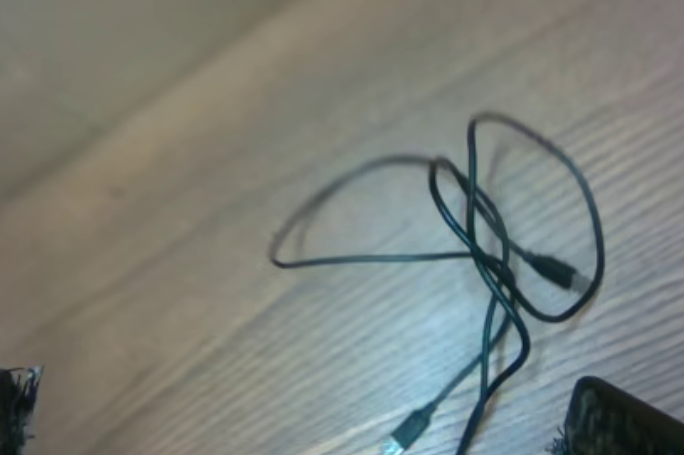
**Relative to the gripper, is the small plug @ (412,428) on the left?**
Nope.

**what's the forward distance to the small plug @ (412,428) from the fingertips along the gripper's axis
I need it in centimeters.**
21.6 centimeters.

